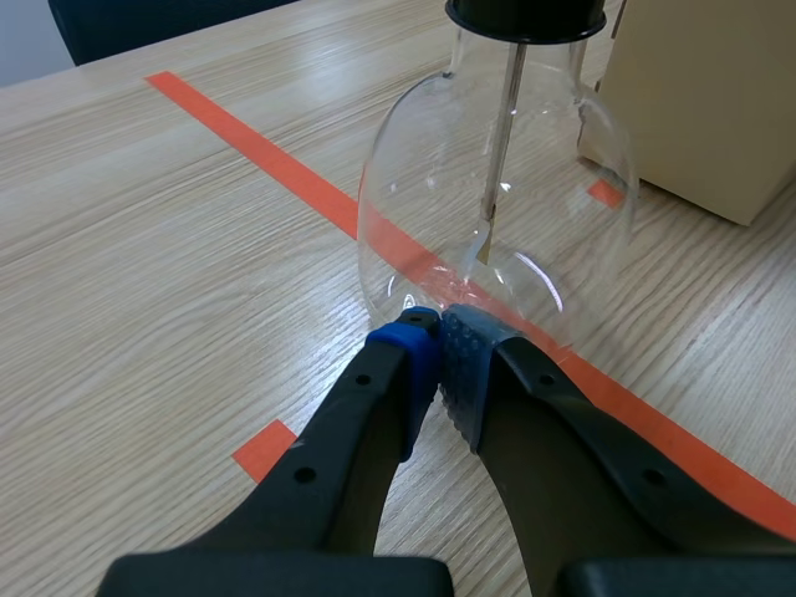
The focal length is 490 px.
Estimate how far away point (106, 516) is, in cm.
15.6
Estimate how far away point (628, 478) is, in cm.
6.6
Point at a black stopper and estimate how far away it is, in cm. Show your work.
Location: (520, 21)
Edges: (457, 22), (605, 22)
Span in the image = 605 - 457 = 148 px
Physical span ~ 3.7 cm
Depth = focal length * physical span / span in the image = 490 * 3.7 / 148 = 12.2 cm
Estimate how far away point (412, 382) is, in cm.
10.9
